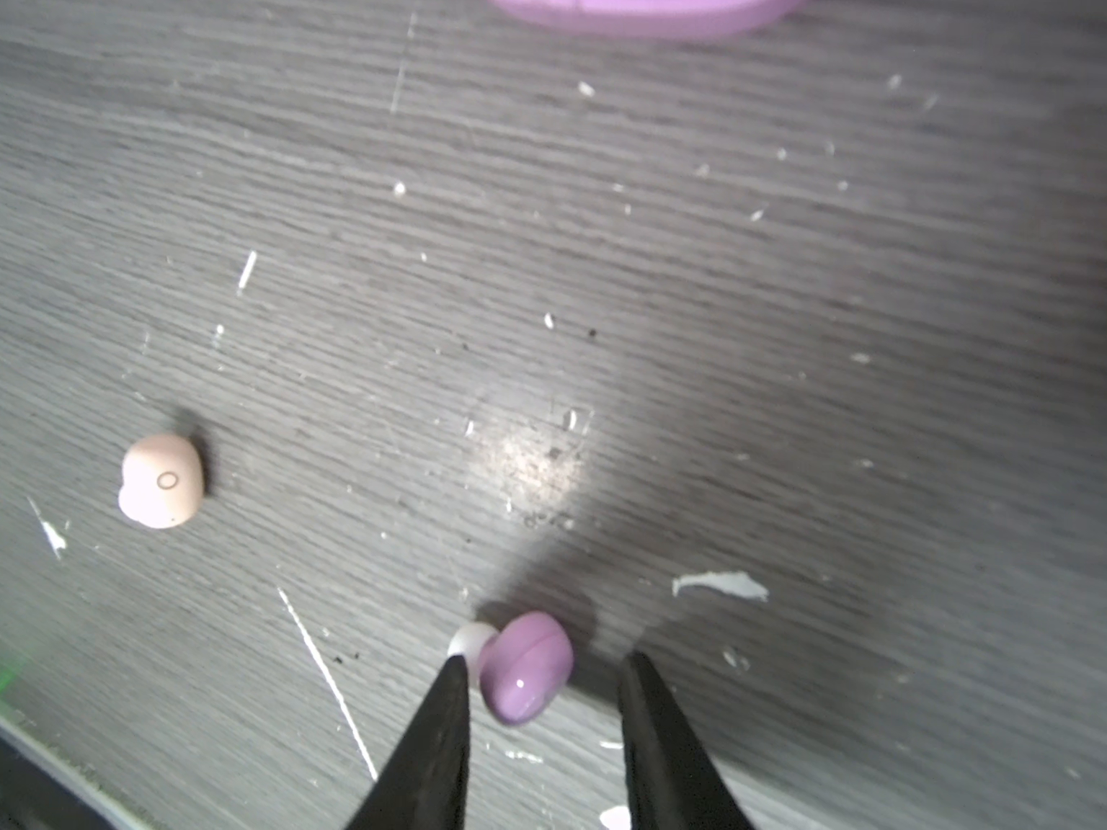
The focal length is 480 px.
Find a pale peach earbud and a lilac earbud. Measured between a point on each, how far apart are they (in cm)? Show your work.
Pale peach earbud: pixel (159, 482), depth ≈ 11.3 cm
Lilac earbud: pixel (527, 666), depth ≈ 9.1 cm
Difference across the image ≈ 9.2 cm
Depth difference = 11.3 − 9.1 = 2.2 cm
Distance = √(difference across the image² + depth difference²) = √(9.2² + 2.2²) = 9.5 cm
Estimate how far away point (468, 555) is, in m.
0.104
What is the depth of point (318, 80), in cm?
8.9
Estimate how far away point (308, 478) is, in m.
0.114
